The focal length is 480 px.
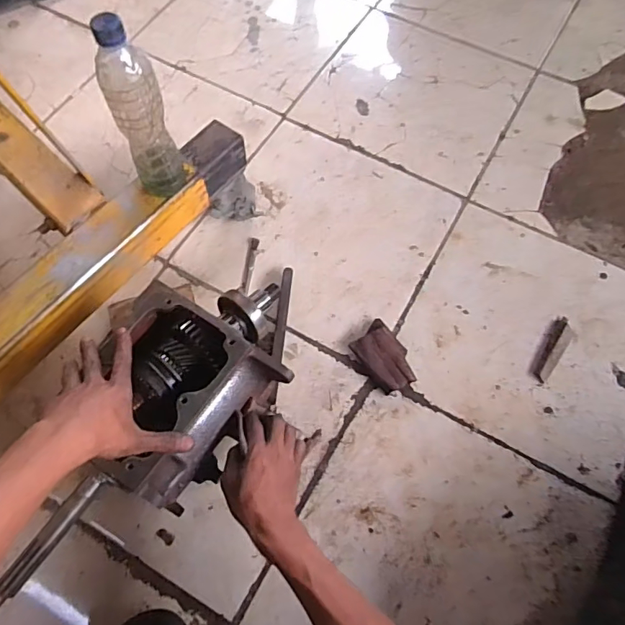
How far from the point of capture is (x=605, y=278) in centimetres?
84.4

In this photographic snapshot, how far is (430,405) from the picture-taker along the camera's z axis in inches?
29.19

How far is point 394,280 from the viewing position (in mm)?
836

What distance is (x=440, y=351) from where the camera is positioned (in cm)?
77.4

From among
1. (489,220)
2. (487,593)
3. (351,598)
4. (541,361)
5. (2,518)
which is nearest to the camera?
(2,518)

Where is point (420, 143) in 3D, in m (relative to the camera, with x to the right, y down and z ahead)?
(0.213, -0.329, 0.975)

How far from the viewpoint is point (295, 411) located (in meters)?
0.727

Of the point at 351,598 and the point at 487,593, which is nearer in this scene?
the point at 351,598

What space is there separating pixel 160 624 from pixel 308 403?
0.347m

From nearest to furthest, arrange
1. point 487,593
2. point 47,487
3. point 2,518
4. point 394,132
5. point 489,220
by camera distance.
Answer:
point 2,518 → point 47,487 → point 487,593 → point 489,220 → point 394,132

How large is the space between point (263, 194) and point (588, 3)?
928 mm

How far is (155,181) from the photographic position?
2.138 ft

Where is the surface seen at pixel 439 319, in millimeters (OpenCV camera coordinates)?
(210, 13, 798)

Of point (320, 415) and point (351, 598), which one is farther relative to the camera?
point (320, 415)

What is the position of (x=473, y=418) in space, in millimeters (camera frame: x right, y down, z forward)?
(248, 165, 735)

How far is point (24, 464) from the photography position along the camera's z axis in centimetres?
34.0

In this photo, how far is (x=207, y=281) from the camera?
826 mm

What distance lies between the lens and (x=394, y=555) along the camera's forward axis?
25.06 inches

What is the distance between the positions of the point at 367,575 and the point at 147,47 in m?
1.095

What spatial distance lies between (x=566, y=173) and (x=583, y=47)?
379mm

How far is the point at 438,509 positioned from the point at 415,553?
0.232 feet

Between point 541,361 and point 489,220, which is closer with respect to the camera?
point 541,361

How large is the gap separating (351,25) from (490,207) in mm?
545
